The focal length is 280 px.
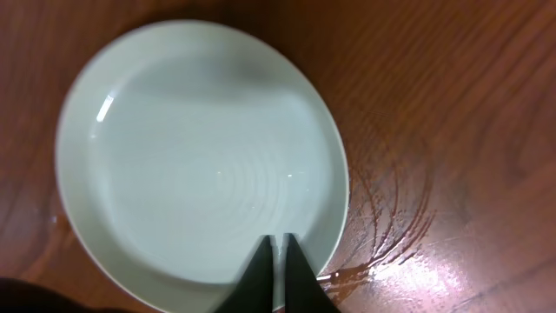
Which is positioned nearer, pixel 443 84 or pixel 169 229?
pixel 443 84

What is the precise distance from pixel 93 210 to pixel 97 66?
3.89 inches

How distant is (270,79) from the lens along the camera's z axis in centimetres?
16.2

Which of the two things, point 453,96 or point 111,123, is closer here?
point 453,96

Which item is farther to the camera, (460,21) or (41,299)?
(41,299)

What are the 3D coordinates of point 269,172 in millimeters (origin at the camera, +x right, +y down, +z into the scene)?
(-3, 11, 173)

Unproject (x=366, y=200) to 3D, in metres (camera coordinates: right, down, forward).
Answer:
(0.054, 0.027, 0.169)

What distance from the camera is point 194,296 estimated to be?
0.641 feet

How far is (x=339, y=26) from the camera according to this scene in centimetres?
15.3

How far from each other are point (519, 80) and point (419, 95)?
0.048m

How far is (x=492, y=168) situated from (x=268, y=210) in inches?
5.06

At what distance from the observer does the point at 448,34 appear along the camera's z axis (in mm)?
144

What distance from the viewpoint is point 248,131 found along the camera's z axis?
0.557ft

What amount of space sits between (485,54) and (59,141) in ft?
0.830

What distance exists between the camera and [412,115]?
15.5 cm

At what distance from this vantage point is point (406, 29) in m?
0.147

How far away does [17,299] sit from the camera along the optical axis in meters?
0.240

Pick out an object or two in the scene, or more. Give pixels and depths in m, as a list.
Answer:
- mint plate (295, 187): 0.171 m
